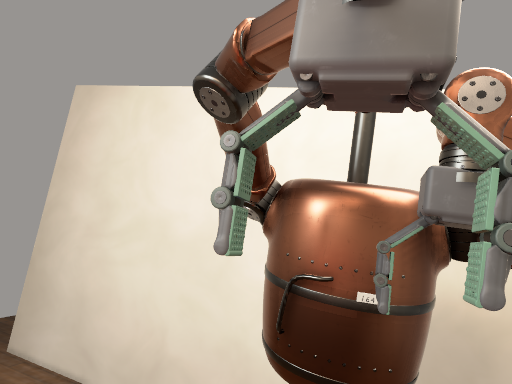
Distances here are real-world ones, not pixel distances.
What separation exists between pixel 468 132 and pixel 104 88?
7.910ft

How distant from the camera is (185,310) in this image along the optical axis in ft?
5.661

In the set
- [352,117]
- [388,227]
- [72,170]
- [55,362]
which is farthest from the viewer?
[72,170]

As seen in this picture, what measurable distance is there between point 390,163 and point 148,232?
135.3 centimetres

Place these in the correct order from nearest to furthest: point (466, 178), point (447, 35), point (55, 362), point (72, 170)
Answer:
point (447, 35)
point (466, 178)
point (55, 362)
point (72, 170)

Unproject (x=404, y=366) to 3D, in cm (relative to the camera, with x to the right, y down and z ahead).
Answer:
(30.4, 35.8, 66.8)

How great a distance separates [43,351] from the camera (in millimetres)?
1968

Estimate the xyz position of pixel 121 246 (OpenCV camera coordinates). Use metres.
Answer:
(-0.794, 0.322, 1.926)

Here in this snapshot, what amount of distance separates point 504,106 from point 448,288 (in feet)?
4.075

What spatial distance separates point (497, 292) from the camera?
16.3cm

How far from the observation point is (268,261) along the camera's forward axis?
80.2cm

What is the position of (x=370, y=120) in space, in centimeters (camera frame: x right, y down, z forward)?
(28.7, -17.9, 81.6)

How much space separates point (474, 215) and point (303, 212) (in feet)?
1.712

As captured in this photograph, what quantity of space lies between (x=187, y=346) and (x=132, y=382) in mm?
384

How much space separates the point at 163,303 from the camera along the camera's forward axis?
177.3cm

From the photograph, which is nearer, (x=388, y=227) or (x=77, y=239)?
(x=388, y=227)

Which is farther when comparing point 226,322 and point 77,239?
point 77,239

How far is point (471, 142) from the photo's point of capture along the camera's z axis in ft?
0.606

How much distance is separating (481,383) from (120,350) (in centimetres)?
172.0

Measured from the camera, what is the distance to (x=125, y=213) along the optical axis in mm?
1960

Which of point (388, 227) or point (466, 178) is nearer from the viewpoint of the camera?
point (466, 178)

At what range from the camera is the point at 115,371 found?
1.791 m

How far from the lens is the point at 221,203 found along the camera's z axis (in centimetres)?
22.0
